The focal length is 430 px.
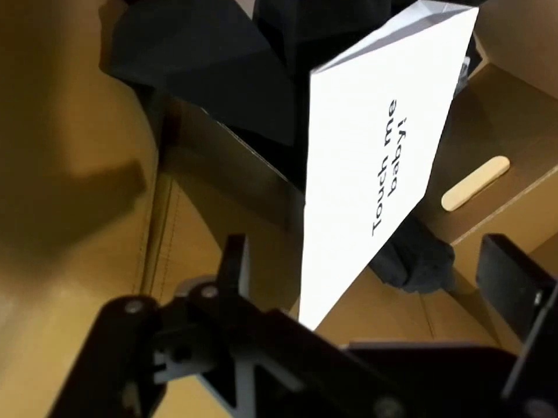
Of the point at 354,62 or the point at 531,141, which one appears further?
the point at 531,141

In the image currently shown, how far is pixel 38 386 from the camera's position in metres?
0.292

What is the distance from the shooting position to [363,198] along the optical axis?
1.128ft

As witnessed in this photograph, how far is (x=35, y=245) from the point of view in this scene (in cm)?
25.9

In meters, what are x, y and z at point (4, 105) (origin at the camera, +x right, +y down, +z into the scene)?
(-0.171, -0.065, 0.270)

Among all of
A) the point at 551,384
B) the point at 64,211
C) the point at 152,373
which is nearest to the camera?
the point at 551,384

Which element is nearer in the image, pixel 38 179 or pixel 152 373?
pixel 152 373

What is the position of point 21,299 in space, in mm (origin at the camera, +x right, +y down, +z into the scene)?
(-151, 53, 254)

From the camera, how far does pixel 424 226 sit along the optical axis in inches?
23.24

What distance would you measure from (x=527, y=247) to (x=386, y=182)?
3.255 ft

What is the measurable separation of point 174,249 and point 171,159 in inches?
3.77

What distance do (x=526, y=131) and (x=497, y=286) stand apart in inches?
20.07

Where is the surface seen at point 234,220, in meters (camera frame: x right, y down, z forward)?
(-0.044, 0.011, 0.428)

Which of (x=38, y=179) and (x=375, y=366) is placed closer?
(x=375, y=366)

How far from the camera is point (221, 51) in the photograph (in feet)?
1.077

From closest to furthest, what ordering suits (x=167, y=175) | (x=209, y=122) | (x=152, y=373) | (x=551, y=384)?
(x=551, y=384)
(x=152, y=373)
(x=167, y=175)
(x=209, y=122)

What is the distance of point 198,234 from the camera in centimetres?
38.5

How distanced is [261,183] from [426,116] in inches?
7.46

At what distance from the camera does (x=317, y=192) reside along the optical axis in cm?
26.4

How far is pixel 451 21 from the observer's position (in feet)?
1.212

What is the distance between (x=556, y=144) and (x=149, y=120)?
48.6cm

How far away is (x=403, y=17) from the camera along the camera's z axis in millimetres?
327
